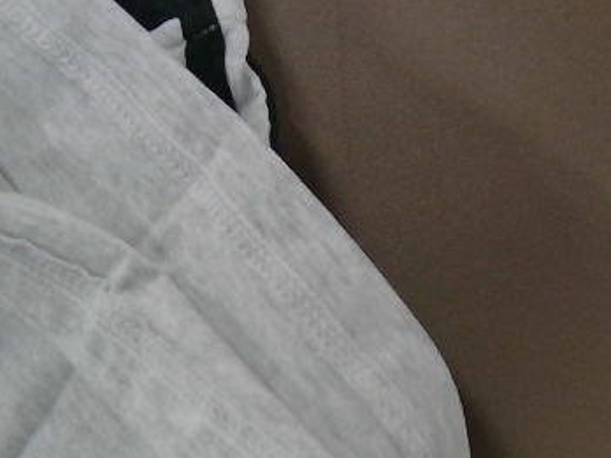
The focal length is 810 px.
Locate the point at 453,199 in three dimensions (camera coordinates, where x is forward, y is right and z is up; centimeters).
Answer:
(19.9, 3.6, 0.7)

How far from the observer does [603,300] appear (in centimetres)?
19.2

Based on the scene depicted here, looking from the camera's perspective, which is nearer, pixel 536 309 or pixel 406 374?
pixel 406 374

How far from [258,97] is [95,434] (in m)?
0.09

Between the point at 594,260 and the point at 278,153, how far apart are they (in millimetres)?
81

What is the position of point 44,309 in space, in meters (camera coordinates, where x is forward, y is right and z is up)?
(0.205, -0.066, -0.020)

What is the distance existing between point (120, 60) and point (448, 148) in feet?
0.27

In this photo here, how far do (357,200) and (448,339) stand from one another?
0.136 ft

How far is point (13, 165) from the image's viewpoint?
0.680ft

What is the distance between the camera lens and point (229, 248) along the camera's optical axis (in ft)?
0.62

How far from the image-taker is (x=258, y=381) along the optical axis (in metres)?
0.18

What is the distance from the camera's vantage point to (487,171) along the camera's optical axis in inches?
7.77

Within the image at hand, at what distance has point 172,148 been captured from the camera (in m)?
0.20

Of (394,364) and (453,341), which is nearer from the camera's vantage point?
(394,364)

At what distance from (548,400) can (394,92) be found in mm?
84

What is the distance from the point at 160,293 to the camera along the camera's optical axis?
0.19 meters

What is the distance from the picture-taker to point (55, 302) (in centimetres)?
20.3

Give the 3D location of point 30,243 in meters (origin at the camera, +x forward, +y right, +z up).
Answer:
(0.203, -0.068, -0.004)

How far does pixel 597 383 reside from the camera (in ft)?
0.63

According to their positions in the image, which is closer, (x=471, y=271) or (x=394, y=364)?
(x=394, y=364)

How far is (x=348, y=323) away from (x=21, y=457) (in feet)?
0.32
